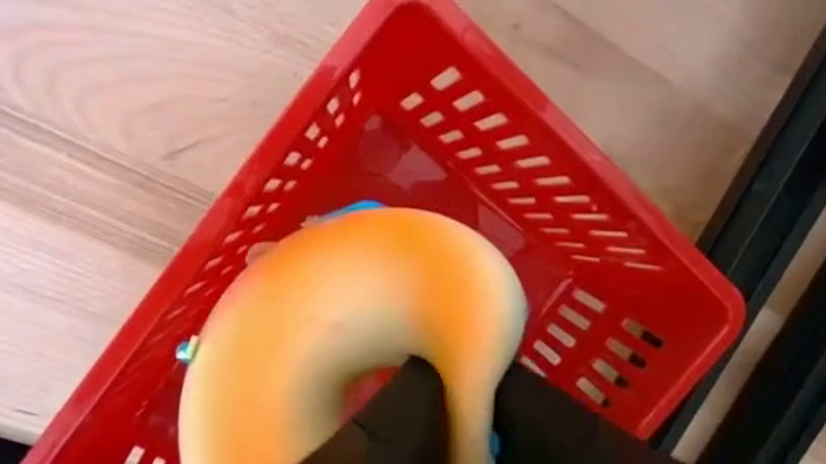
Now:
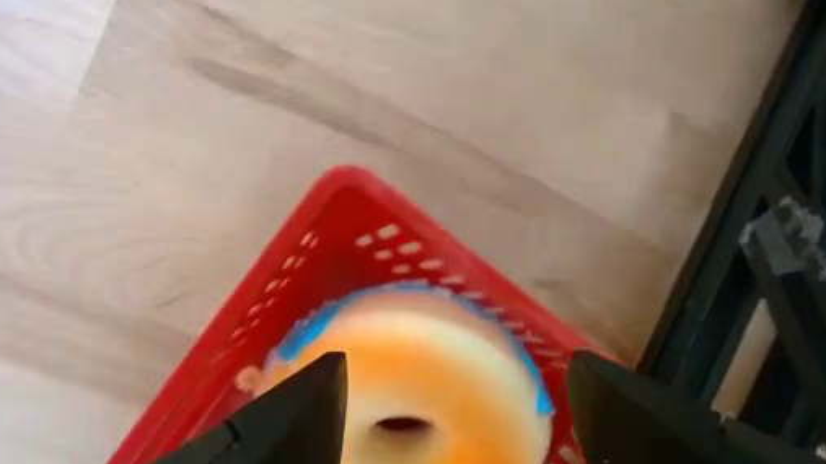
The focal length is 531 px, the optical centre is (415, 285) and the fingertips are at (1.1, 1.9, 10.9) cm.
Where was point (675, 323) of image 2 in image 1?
[735, 211]
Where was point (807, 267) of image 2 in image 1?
out of view
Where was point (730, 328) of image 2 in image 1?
[798, 219]
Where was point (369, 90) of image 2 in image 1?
out of view
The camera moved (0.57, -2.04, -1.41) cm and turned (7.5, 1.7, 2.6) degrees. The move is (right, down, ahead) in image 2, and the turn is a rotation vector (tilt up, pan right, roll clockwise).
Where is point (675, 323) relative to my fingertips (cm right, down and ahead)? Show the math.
In image 1: (735, 211)
Lens distortion: small
Without the rotation = (735, 211) rotated by (-7.5, -1.7, -2.6) degrees = (708, 268)
Shift in y = 268 − 323 = -55 px
Pixels from centre = 268 − 285 = -17 px
Depth = (focal length × move down − pixels from centre × move ahead) ÷ shift = (531 × (-2.04) − (-17) × (-1.41)) ÷ (-55) = (-1083.24 − 23.97) ÷ (-55) = -1107.21 ÷ (-55) = 20.1 cm
Right of the camera = (x − centre x) × depth ÷ focal length = (675 − 415) × 20.1 ÷ 531 = 9.8 cm
Down from the camera = (y − centre y) × depth ÷ focal length = (323 − 285) × 20.1 ÷ 531 = 1.4 cm
From the fingertips = (right, down, depth) − fingertips = (9.8, 1.4, 20.1) − (1.1, 1.9, 10.9) = (8.7, -0.5, 9.2) cm
Between the fingers? no
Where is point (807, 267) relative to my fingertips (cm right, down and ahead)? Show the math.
In image 1: out of view, so can't triangulate
Depth ≈ 15.7 cm
Right of the camera ≈ 11.8 cm
Down from the camera ≈ -0.5 cm
From the fingertips = (right, down, depth) − fingertips = (11.8, -0.5, 15.7) − (1.1, 1.9, 10.9) = (10.7, -2.4, 4.8) cm
Between the fingers? no
